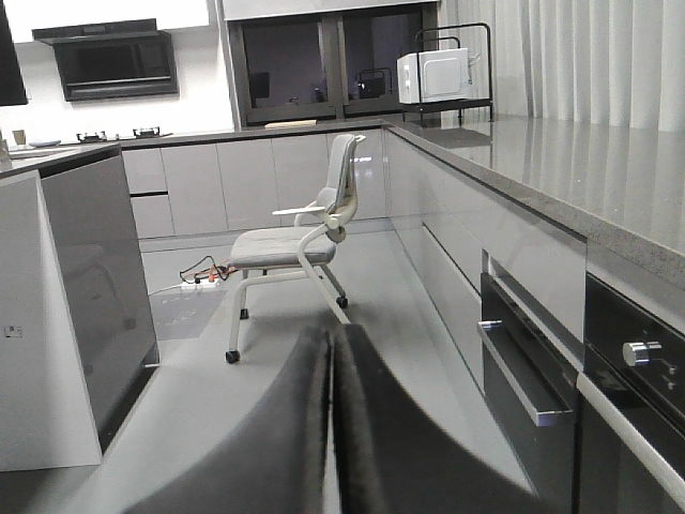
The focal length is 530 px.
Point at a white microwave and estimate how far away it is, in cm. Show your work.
Location: (445, 77)
Edge pixels: (432, 52), (436, 101)
Size in pixels = sqrt((436 - 432)**2 + (101 - 52)**2) = 49 px
True size ~ 23.7 cm
Distance from the camera = focal length * true size / size in pixels = 530 * 23.7 / 49 = 256.3 cm
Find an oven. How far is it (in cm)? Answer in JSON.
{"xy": [632, 386], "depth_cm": 72.7}
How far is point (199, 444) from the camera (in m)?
1.647
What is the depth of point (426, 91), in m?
2.676
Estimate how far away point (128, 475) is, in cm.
153.8
